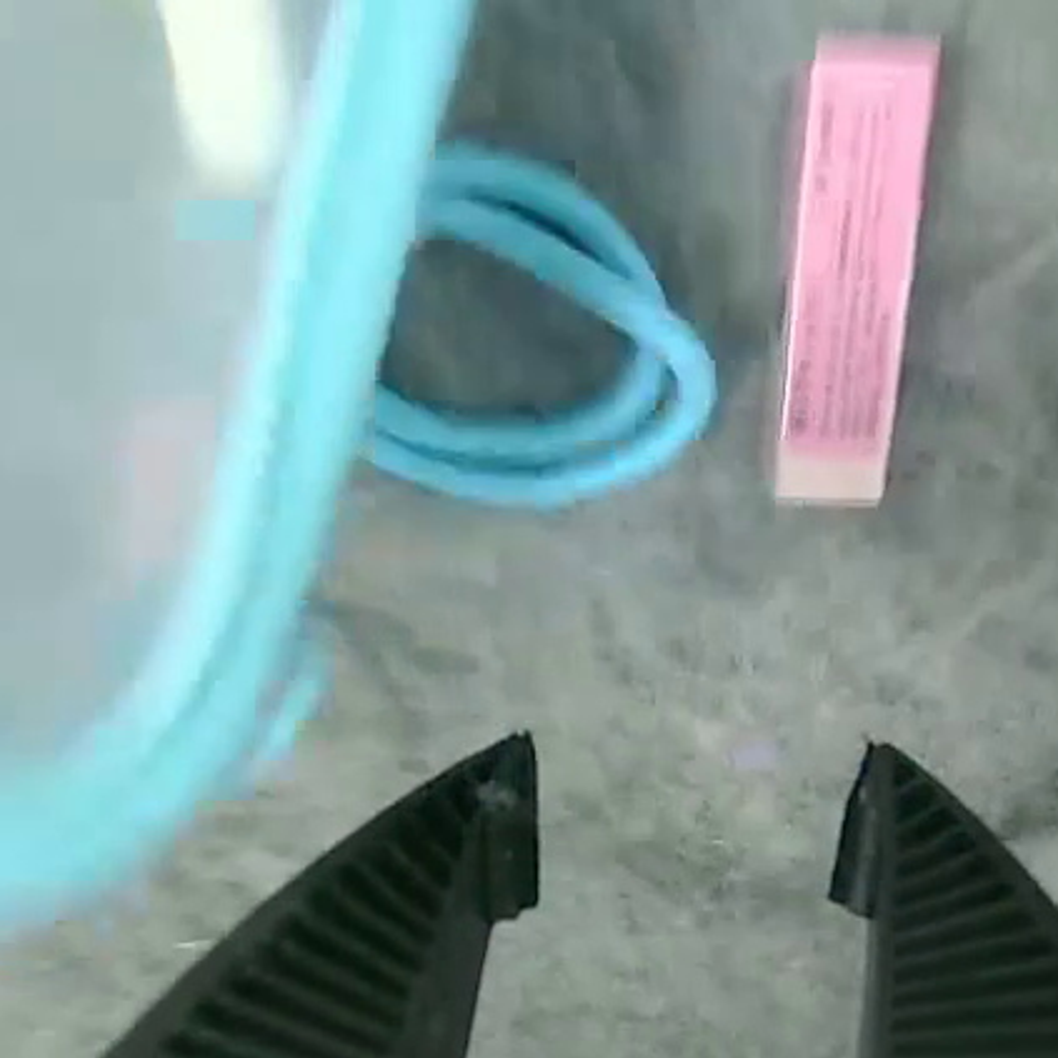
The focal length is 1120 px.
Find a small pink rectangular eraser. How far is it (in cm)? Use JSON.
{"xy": [864, 263], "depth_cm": 15.2}
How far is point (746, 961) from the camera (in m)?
0.20
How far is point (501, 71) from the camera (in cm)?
15.9
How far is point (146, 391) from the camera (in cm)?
16.8
